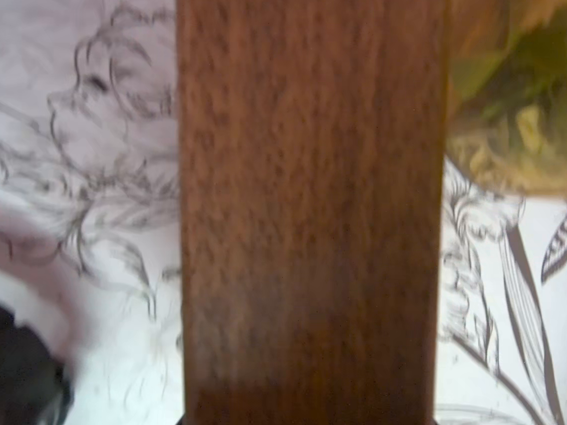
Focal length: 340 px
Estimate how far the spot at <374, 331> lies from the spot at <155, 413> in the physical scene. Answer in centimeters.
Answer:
12.4 cm
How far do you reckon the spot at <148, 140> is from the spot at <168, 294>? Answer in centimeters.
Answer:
5.8 cm
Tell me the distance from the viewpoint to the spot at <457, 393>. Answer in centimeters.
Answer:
19.6 cm
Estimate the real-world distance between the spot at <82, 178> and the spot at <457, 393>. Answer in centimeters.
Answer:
22.4 cm
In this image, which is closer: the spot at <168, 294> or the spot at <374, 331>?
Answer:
The spot at <374, 331>
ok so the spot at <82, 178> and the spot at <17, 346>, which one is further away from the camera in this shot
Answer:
The spot at <82, 178>
